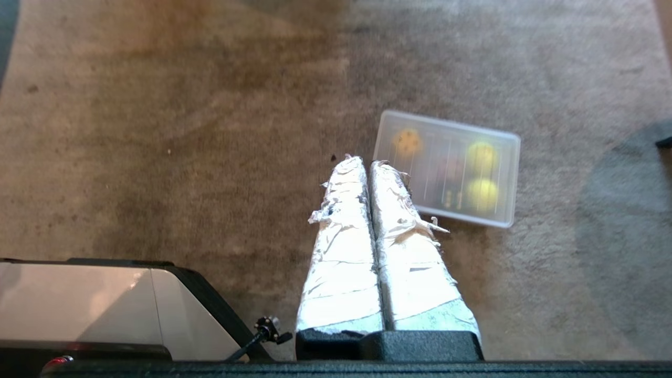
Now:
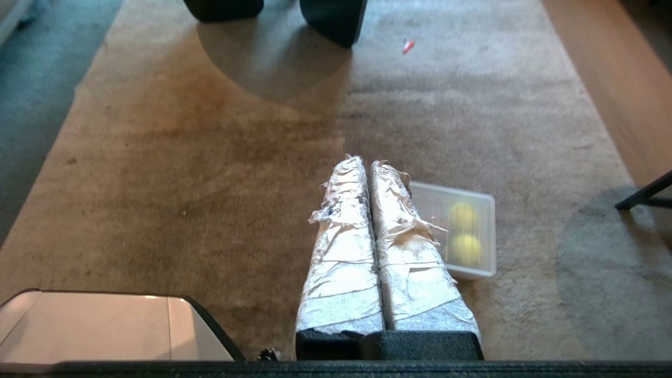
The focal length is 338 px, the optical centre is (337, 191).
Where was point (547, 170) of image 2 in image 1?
[584, 100]
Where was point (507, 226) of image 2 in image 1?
[529, 167]
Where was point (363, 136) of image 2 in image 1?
[370, 56]
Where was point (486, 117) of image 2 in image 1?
[520, 31]
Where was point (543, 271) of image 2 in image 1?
[562, 217]
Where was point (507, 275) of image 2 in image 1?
[522, 222]
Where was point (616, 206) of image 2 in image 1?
[657, 143]
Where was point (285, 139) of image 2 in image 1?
[279, 61]
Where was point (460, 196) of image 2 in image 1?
[480, 135]
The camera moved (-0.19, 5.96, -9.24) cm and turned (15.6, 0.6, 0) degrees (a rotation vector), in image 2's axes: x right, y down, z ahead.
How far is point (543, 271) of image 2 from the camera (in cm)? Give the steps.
Same point in image 1: (562, 217)
Lens distortion: small
Corrected for the turn = (562, 217) rotated by (-15.6, -0.6, 0) degrees = (570, 313)
Parallax in y = 313 - 271 = 42 px
Pixels from centre = 313 - 191 = 122 px
Depth = (focal length · move down - pixels from centre · move ahead) / parallax = (338 · 5.96 - 122 · (-9.24)) / 42 = (2014.48 - (-1127.28)) / 42 = 3141.76 / 42 = 74.8 cm
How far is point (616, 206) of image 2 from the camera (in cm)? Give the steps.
Same point in image 1: (657, 143)
Lens distortion: small
Corrected for the turn = (657, 143) rotated by (-15.6, -0.6, 0) degrees = (650, 236)
Parallax in x = 650 - 616 = 34 px
Pixels from centre = 650 - 337 = 313 px
Depth = (focal length · move right - pixels from centre · move ahead) / parallax = (338 · (-0.19) - 313 · (-9.24)) / 34 = (-64.22 - (-2892.12)) / 34 = 2827.9 / 34 = 83.2 cm
